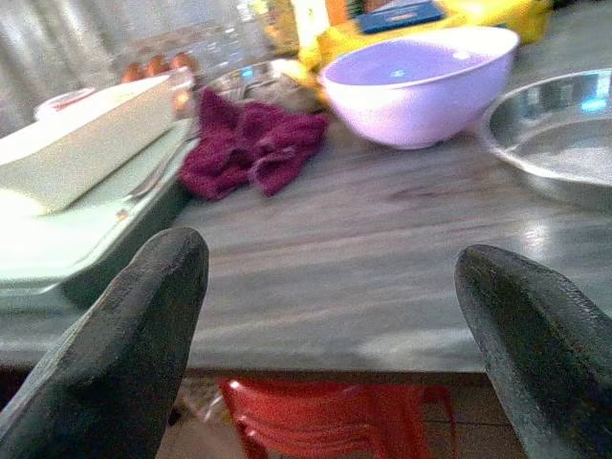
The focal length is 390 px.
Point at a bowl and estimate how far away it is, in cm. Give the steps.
Position in the image: (406, 93)
Edges: (334, 110), (509, 70)
Span in the image = sqrt((509 - 334)**2 + (110 - 70)**2) = 180 px
Actual span ~ 11.6 cm
Depth = focal length * actual span / span in the image = 390 * 11.6 / 180 = 25.1 cm
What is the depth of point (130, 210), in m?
0.277
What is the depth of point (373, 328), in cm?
17.0
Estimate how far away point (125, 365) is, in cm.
5.9
